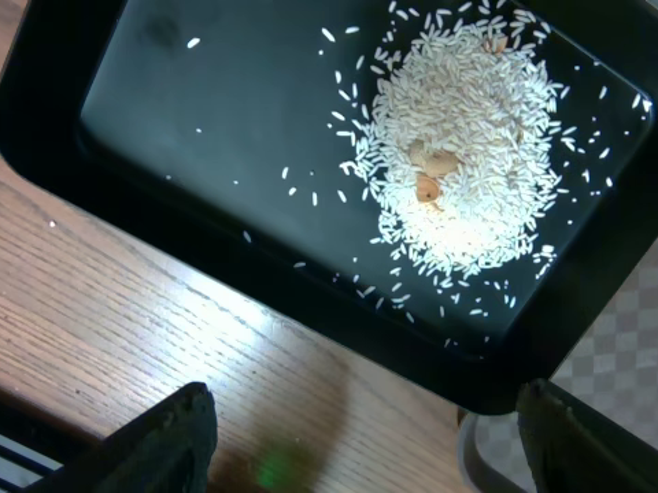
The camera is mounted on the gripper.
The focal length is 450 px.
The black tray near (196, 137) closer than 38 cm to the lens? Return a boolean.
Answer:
True
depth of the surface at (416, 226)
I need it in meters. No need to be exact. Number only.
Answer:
0.23
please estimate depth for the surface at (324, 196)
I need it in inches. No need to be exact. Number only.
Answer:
9
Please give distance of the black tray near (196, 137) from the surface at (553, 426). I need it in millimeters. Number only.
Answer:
198
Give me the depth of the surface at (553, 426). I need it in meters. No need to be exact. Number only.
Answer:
0.08
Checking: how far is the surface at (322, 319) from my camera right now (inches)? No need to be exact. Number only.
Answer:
8
